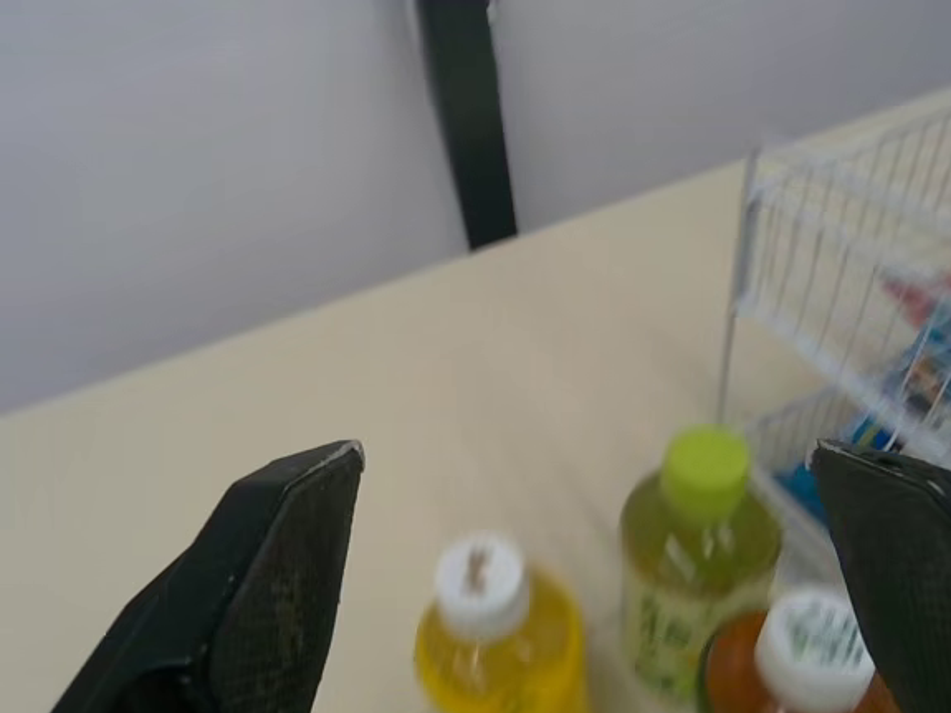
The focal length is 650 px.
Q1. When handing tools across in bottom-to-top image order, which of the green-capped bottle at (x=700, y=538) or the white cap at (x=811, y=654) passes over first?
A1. the white cap

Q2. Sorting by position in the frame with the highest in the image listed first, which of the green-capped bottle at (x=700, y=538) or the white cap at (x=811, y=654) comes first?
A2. the green-capped bottle

